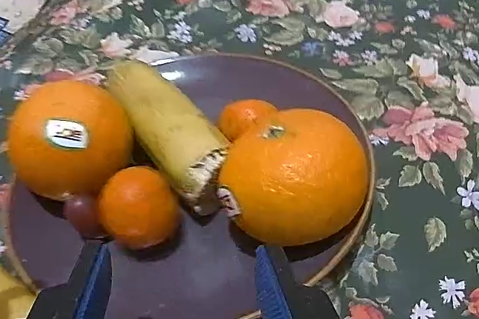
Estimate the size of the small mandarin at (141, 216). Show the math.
Real size ≈ 3.8 cm
Opposite edges: (116, 173), (159, 245)
Size in pixels = √((159 − 116)² + (245 − 173)²) = 84 px
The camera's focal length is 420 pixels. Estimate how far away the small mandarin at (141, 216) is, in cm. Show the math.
Distance from the camera = focal length × real size ÷ size in pixels = 420 × 3.8 ÷ 84 = 19.0 cm
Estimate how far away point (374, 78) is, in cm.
26.3
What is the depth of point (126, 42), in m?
0.37
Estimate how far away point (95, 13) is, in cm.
45.5
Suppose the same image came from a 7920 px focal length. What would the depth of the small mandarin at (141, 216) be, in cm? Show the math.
Distance from the camera = focal length × real size ÷ size in pixels = 7920 × 3.8 ÷ 84 = 358.3 cm
